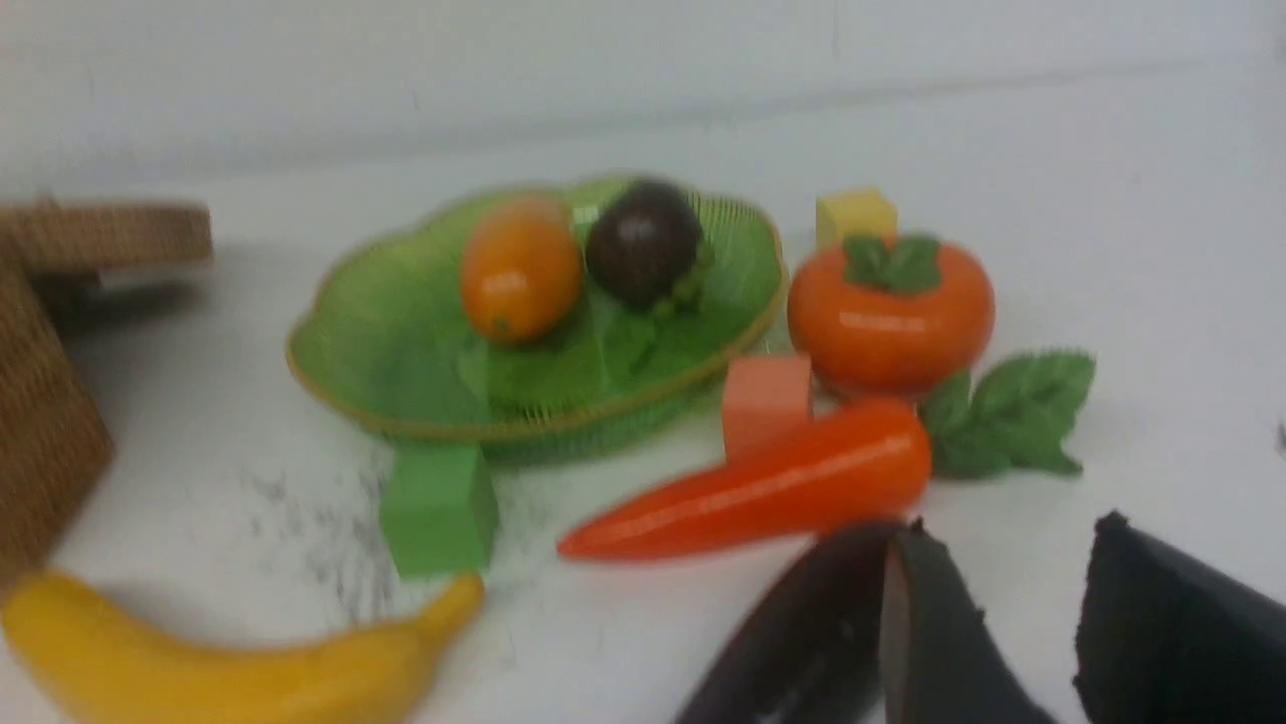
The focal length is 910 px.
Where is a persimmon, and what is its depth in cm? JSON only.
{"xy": [890, 305], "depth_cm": 37.2}
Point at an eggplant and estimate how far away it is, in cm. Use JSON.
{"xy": [792, 675], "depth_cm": 25.6}
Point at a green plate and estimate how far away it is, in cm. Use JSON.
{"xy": [560, 398], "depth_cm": 44.4}
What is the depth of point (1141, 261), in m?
0.483
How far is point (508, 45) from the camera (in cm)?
68.5
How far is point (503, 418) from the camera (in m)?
0.435
